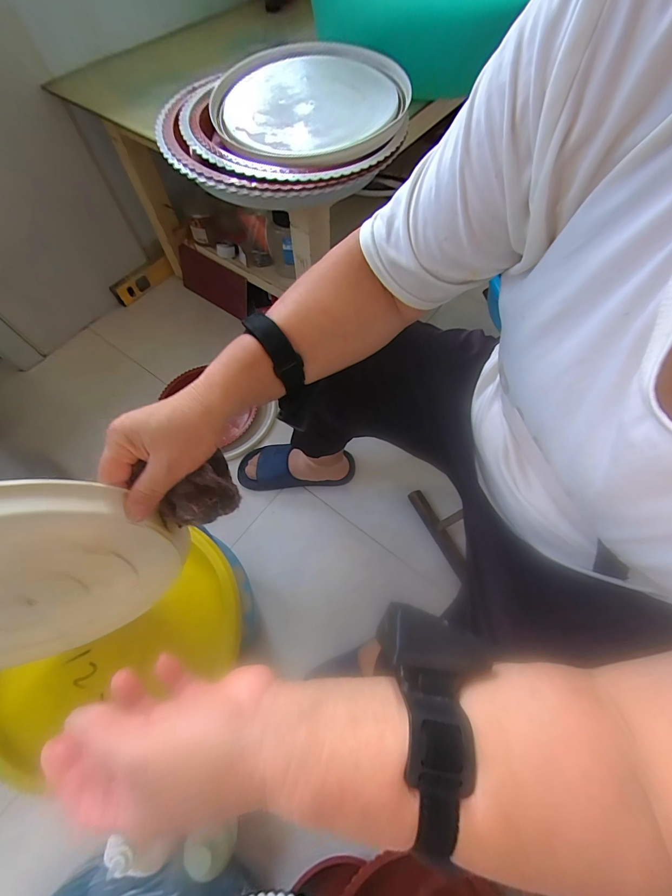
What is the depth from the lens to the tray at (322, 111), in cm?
57.8
